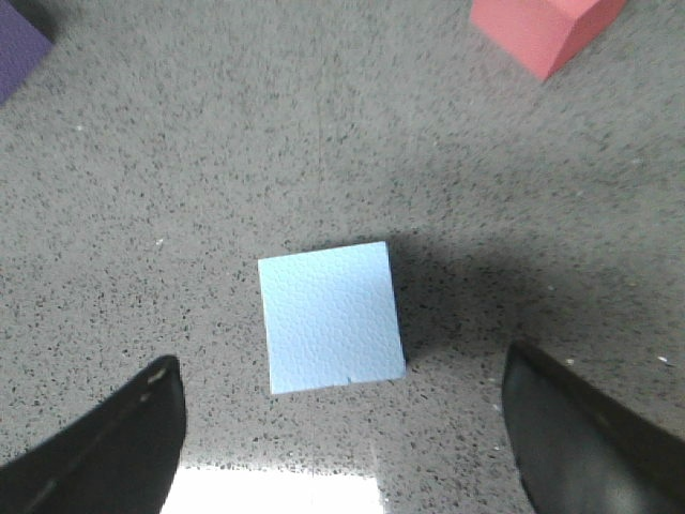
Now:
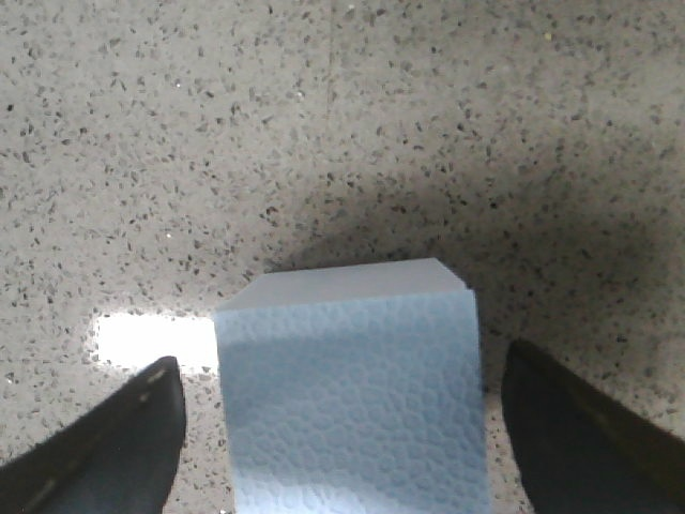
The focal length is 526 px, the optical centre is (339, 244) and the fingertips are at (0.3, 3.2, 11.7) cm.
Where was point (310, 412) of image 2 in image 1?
[307, 306]
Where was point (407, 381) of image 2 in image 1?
[355, 288]
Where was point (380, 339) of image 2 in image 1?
[341, 270]
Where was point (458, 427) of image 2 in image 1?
[381, 309]
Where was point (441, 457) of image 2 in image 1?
[374, 326]
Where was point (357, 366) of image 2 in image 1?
[330, 282]
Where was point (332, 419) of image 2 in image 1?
[317, 309]
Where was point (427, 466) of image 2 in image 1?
[367, 331]
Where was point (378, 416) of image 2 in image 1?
[341, 306]
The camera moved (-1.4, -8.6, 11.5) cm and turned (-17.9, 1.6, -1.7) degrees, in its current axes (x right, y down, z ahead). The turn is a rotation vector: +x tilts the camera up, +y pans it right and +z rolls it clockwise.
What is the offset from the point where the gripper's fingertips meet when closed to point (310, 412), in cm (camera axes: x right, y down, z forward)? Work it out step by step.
Same point in image 1: (307, 306)
Lens distortion: small
Without the rotation = (307, 306) rotated by (17.9, -1.6, 1.7) degrees = (292, 139)
Parallax in y = 139 - 412 = -273 px
Pixels from centre = 139 - 244 = -105 px
Depth = (focal length * move down - pixels from centre * move ahead) / parallax = (526 * (-8.6) - (-105) * 11.5) / (-273) = (-4523.6 - (-1207.5)) / (-273) = -3316.1 / (-273) = 12.1 cm
Right of the camera = (x - centre x) * depth / focal length = (310 - 339) * 12.1 / 526 = -0.7 cm
Down from the camera = (y - centre y) * depth / focal length = (412 - 244) * 12.1 / 526 = 3.9 cm
From the fingertips = (right, down, depth) - fingertips = (-0.7, 3.9, 12.1) - (0.3, 3.2, 11.7) = (-1.0, 0.7, 0.4) cm
Is that point where the fingertips would close? yes
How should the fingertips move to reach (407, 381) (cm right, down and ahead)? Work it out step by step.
Same point in image 1: (355, 288)
Lens distortion: small
Without the rotation = (355, 288) rotated by (17.9, -1.6, 1.7) degrees = (342, 122)
Parallax in y = 122 - 381 = -259 px
Pixels from centre = 122 - 244 = -122 px
Depth = (focal length * move down - pixels from centre * move ahead) / parallax = (526 * (-8.6) - (-122) * 11.5) / (-259) = (-4523.6 - (-1403)) / (-259) = -3120.6 / (-259) = 12.0 cm
Right of the camera = (x - centre x) * depth / focal length = (407 - 339) * 12.0 / 526 = 1.6 cm
Down from the camera = (y - centre y) * depth / focal length = (381 - 244) * 12.0 / 526 = 3.1 cm
From the fingertips = (right, down, depth) - fingertips = (1.6, 3.1, 12.0) - (0.3, 3.2, 11.7) = (1.3, -0.1, 0.3) cm
Is that point where the fingertips would close? yes
